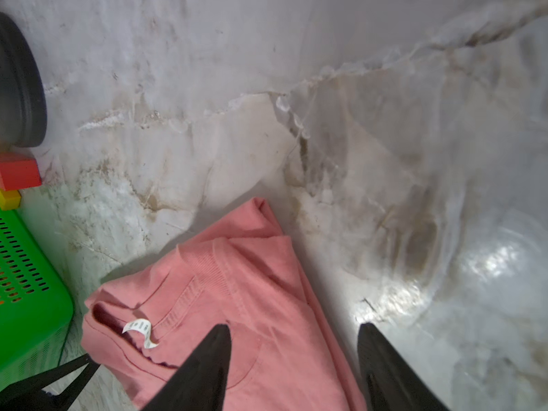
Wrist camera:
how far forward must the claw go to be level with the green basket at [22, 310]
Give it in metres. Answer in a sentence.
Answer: The approach-axis offset between the TCP and the green basket at [22, 310] is 0.117m.
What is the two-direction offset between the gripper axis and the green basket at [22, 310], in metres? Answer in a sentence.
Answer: To center the green basket at [22, 310] on the tool axis, the gripper moves 0.309m to the left and 0.129m down.
